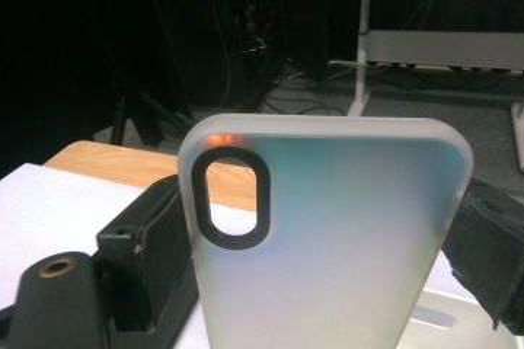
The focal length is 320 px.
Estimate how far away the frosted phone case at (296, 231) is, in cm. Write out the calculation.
True size ≈ 6.8 cm
Edges: (188, 231), (447, 231)
Size in pixels = 447 − 188 = 259 px
Depth = focal length × true size ÷ size in pixels = 320 × 6.8 ÷ 259 = 8.4 cm
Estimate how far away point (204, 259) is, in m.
0.086
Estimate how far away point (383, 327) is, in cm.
10.3
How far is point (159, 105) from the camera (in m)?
1.459
